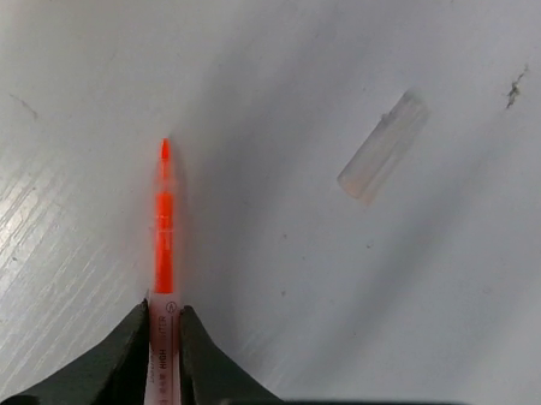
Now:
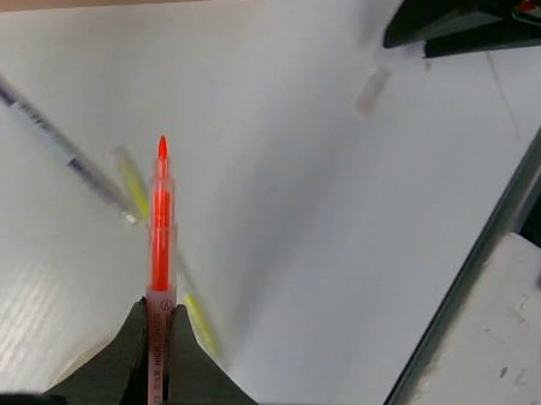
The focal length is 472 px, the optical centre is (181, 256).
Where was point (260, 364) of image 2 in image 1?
out of view
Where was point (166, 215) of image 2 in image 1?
moved
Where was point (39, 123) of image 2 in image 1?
out of view
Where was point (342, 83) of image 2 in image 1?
[314, 122]
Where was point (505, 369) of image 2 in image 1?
out of view
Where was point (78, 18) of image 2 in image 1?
out of view
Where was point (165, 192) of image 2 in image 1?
moved
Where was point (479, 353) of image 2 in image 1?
out of view
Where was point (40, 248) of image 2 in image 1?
out of view
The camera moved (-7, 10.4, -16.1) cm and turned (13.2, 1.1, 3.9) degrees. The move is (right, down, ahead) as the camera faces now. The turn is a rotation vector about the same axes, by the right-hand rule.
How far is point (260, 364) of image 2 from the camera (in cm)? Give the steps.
Same point in image 1: out of view, so can't triangulate
Depth ≈ 30.1 cm
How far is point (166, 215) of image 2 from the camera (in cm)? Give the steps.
Same point in image 1: it moved, so can't triangulate
Depth ≈ 13.9 cm
